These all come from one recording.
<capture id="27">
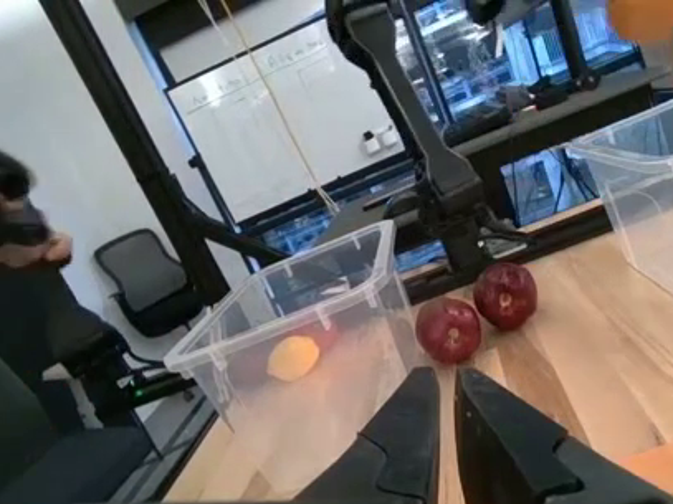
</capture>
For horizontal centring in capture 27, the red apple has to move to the left.
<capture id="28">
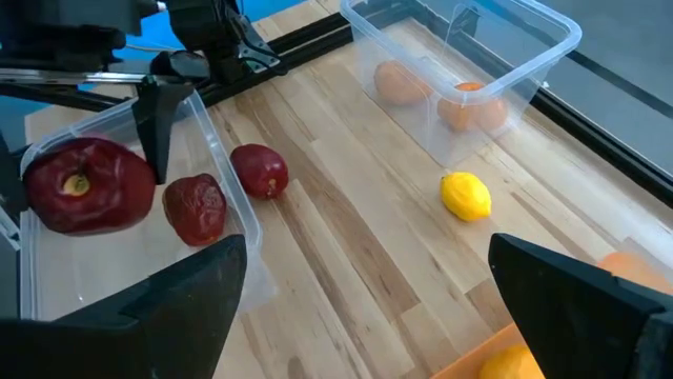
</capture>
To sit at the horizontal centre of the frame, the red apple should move right.
